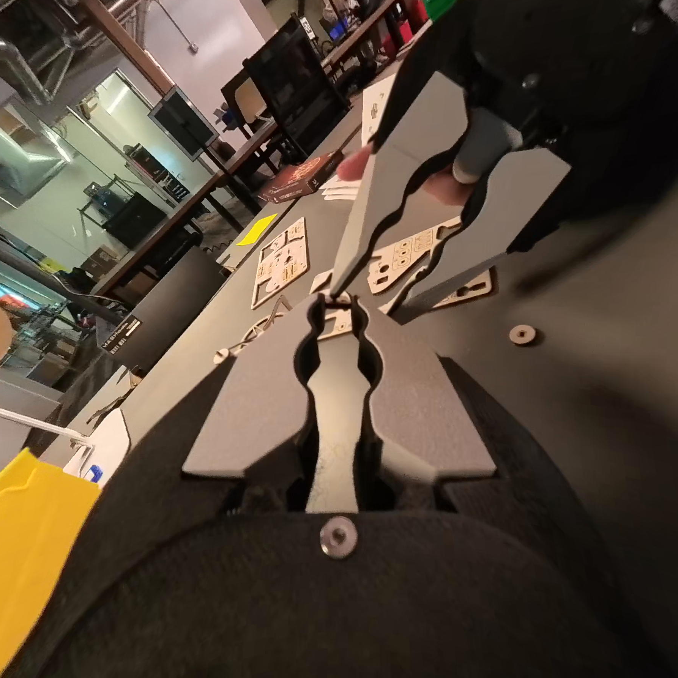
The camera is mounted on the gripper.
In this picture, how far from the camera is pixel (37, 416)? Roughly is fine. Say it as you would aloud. one hundred sixty-one inches
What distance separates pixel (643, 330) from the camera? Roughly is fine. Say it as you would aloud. five inches
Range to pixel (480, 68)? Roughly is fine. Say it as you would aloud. five inches
